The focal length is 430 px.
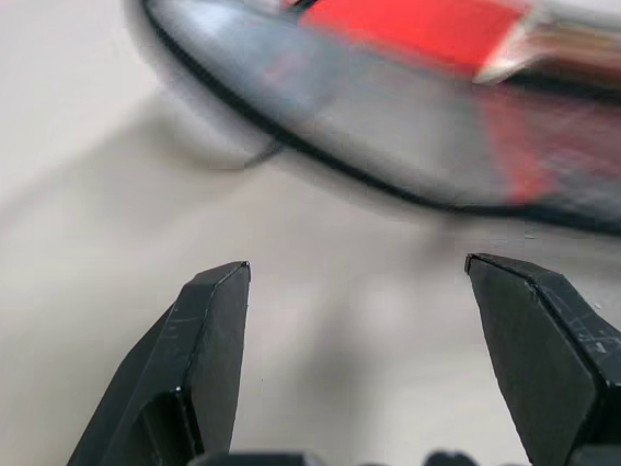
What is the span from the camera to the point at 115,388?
63mm

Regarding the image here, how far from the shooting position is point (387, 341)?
0.471 ft

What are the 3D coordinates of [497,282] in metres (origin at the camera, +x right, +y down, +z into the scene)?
(0.040, 0.011, 0.092)

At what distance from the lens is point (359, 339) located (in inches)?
5.70

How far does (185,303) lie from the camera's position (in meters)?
0.08

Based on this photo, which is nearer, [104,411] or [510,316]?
[104,411]

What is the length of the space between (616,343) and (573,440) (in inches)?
0.63

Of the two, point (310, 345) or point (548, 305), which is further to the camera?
point (310, 345)

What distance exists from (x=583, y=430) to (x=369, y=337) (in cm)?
8.4

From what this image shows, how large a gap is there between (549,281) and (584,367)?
0.064 ft

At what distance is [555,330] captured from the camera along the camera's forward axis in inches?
2.72

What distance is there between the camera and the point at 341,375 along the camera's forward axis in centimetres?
13.6

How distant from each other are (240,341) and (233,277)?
0.01m

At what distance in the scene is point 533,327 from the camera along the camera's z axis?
0.248 ft

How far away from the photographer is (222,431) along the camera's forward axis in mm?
75

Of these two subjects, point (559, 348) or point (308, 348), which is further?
point (308, 348)

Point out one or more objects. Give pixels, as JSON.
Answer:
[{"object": "case", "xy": [403, 100]}]

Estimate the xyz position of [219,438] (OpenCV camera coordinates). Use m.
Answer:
(-0.015, 0.034, 0.073)
